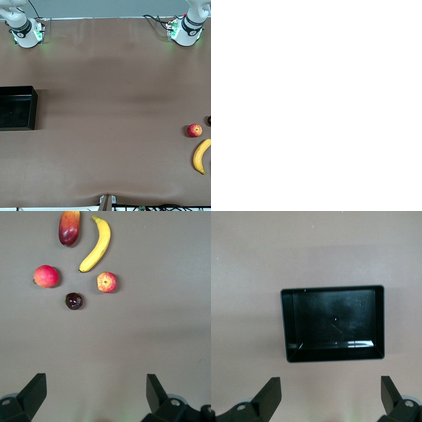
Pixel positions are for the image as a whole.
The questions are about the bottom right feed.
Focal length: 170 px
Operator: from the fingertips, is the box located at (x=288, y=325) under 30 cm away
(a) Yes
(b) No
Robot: b
